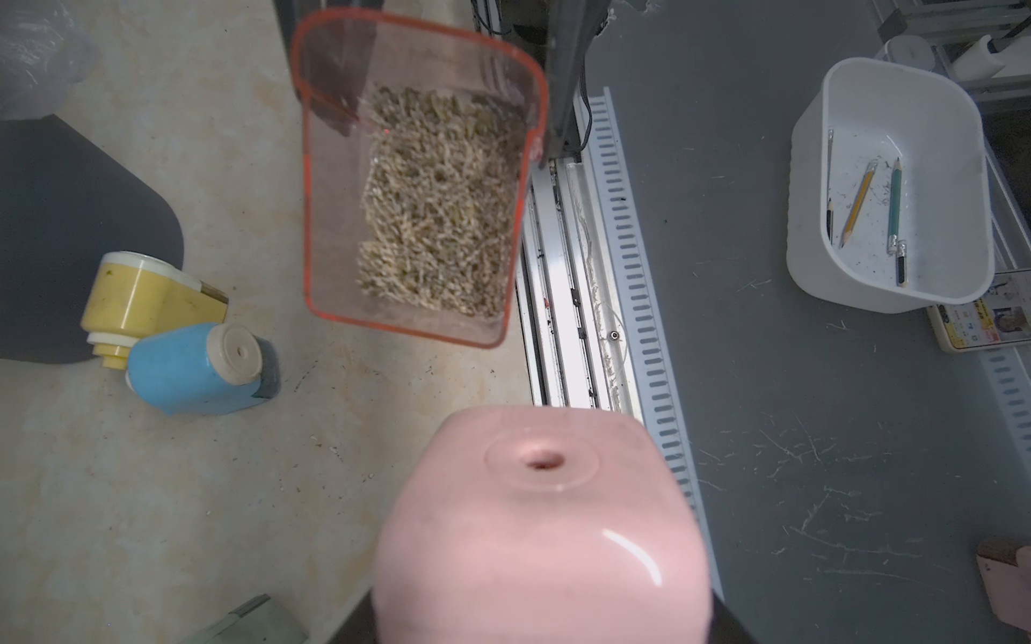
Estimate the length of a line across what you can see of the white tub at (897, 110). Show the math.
True span ≈ 26.6 cm
Edges: (888, 312), (897, 64)
Span in the image = sqrt((897 - 888)^2 + (312 - 64)^2) = 248 px
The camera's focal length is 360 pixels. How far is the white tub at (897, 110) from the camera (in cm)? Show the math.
Depth = focal length * true span / span in the image = 360 * 26.6 / 248 = 38.6 cm
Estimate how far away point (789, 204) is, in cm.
43.6
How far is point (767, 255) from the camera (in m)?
0.423
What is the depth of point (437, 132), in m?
0.102
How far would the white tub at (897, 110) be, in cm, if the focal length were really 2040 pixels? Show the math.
Depth = focal length * true span / span in the image = 2040 * 26.6 / 248 = 218.8 cm
